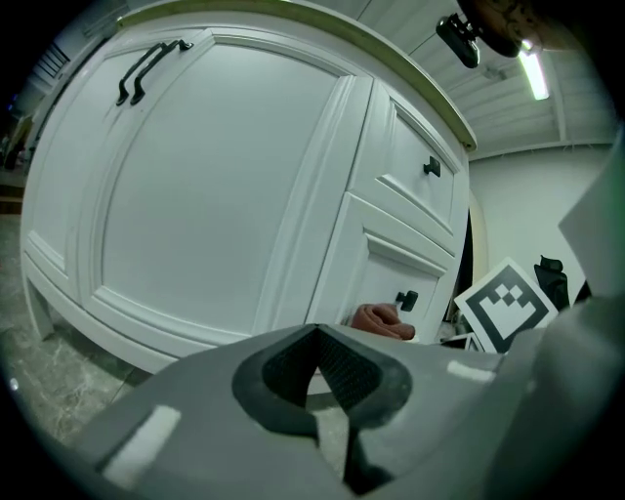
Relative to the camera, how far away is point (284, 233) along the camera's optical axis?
0.437ft

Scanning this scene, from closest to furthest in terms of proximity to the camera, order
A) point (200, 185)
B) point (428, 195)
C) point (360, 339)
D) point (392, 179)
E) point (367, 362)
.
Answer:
point (367, 362), point (360, 339), point (200, 185), point (392, 179), point (428, 195)

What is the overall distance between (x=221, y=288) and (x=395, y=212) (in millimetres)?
215

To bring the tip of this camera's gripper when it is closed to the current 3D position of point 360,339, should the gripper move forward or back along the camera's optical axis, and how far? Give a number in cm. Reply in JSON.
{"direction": "back", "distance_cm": 3.0}

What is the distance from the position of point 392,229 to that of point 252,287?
0.557ft

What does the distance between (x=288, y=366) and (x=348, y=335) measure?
0.04 meters

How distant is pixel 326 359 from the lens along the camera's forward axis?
0.09m

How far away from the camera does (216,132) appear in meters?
0.10

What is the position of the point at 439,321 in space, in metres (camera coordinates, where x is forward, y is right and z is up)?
(0.260, 0.295, -0.166)

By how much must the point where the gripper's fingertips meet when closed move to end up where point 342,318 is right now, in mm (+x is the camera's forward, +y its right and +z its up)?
(48, 25, -25)

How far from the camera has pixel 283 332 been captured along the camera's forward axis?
93mm

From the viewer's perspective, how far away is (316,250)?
0.14 m

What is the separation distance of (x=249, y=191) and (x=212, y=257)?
6.8cm

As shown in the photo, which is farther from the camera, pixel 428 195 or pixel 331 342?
pixel 428 195

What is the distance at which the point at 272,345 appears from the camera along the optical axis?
7.4cm

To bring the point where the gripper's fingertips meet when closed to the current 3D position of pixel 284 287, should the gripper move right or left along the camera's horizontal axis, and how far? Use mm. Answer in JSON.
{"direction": "left", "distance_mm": 35}

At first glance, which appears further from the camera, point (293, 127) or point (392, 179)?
point (392, 179)

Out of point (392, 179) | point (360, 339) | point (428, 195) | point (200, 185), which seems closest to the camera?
point (360, 339)

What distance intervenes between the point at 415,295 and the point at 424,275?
53mm

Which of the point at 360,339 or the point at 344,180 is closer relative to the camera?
the point at 360,339

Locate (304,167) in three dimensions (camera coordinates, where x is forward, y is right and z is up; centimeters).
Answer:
(13.2, -0.9, 8.2)

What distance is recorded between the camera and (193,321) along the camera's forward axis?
11.6 cm

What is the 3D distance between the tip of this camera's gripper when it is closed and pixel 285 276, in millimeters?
51

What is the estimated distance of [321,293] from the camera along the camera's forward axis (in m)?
0.15

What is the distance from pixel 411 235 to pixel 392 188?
2.75 inches

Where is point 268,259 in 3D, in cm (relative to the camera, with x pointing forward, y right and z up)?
(13.3, -4.2, -0.8)

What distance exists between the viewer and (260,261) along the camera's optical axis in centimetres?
13.1
